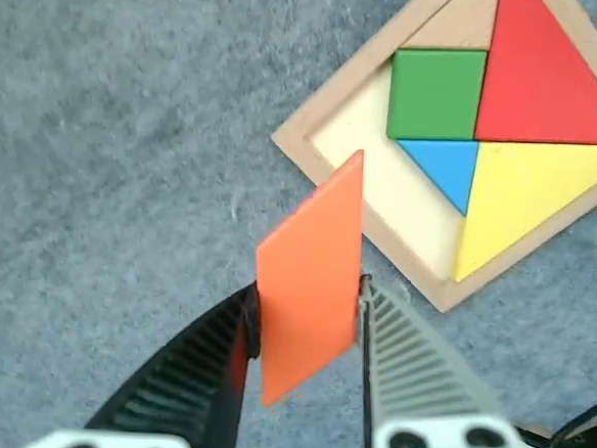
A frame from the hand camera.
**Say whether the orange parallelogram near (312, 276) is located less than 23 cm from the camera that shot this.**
Yep.

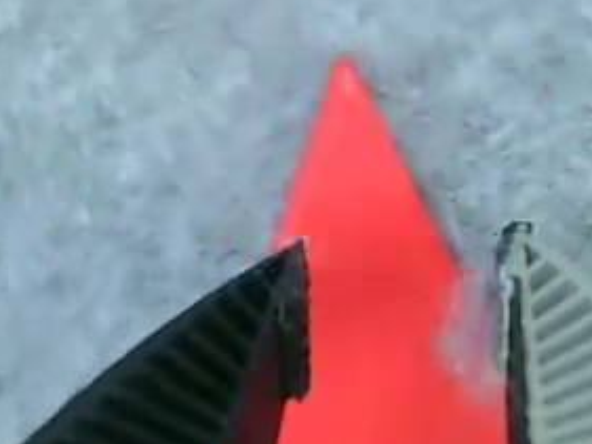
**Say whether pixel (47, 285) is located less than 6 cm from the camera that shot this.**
Nope.

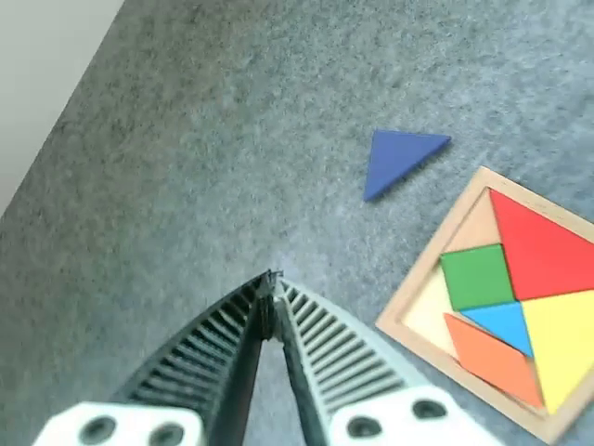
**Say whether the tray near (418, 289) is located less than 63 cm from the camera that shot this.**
Yep.

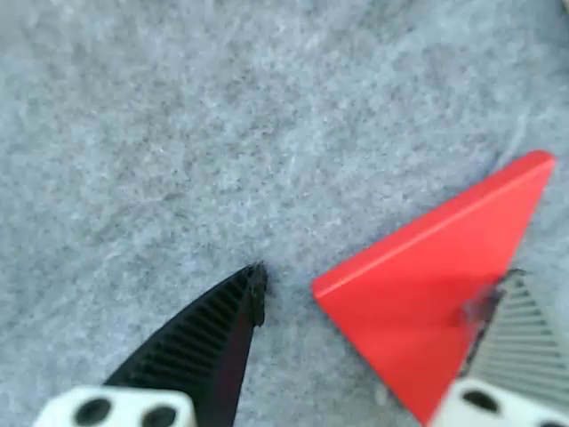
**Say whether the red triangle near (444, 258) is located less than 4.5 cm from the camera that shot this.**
Nope.

